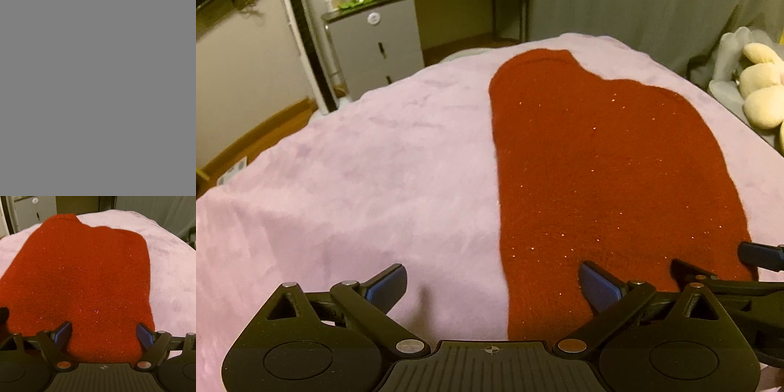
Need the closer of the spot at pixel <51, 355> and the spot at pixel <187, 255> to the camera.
The spot at pixel <51, 355>
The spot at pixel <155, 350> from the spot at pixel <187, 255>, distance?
380 mm
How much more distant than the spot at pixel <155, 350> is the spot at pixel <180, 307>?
140 mm
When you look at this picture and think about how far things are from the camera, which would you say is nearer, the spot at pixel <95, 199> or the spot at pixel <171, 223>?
The spot at pixel <171, 223>
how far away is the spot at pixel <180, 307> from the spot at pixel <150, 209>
1235 mm
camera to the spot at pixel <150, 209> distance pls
1048 mm
